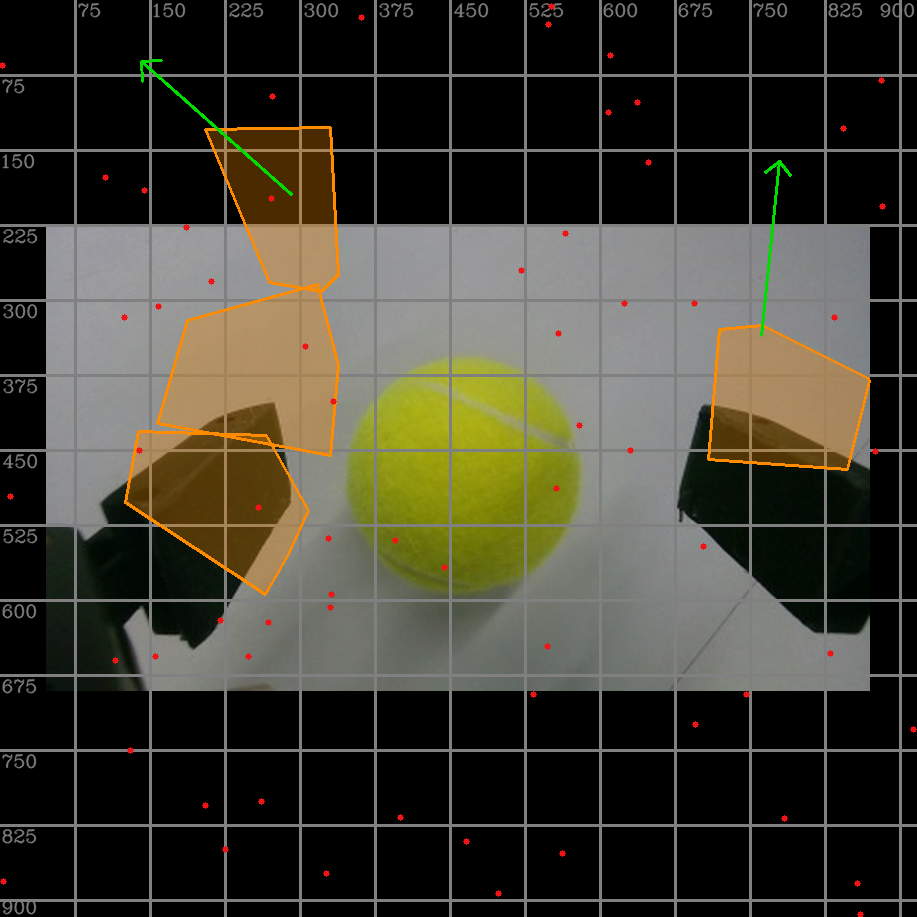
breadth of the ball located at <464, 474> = 0.059 metres
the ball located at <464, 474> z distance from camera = 0.092 metres
